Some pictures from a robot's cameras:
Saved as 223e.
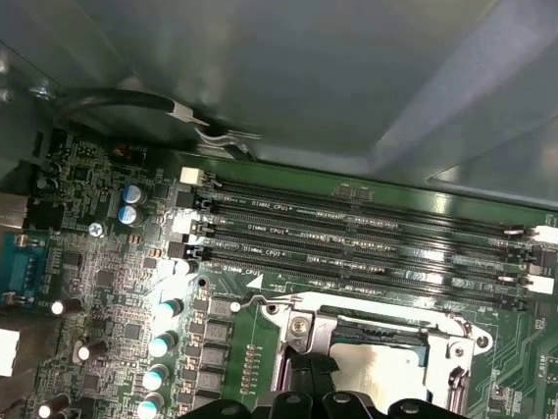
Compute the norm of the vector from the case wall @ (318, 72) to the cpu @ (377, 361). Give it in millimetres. Approximately 121 mm.
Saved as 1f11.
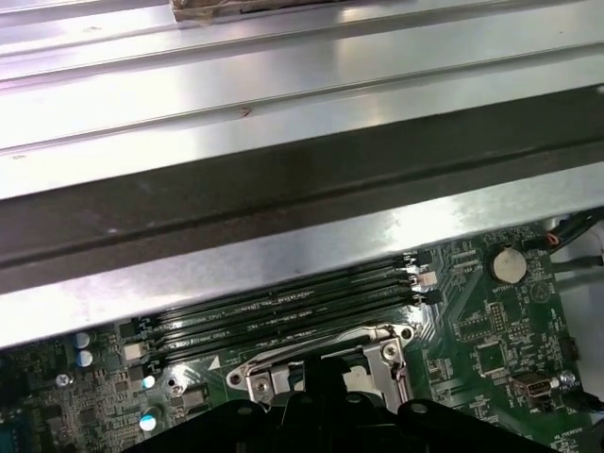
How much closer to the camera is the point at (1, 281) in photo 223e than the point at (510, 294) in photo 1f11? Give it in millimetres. 53 mm.
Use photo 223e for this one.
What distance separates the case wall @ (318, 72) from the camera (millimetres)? Approximately 94 mm.
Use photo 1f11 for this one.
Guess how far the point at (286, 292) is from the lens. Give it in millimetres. Approximately 194 mm.
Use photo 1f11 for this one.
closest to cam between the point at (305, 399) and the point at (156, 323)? The point at (305, 399).
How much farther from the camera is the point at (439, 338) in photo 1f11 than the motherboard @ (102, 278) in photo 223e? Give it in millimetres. 36 mm.
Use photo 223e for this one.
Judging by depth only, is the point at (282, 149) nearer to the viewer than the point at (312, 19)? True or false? False.
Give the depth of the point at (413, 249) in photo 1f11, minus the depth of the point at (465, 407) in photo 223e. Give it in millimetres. -107 mm.
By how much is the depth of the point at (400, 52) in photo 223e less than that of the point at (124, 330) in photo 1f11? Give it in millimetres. 94 mm.
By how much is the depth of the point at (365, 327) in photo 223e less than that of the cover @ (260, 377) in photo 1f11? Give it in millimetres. 27 mm.
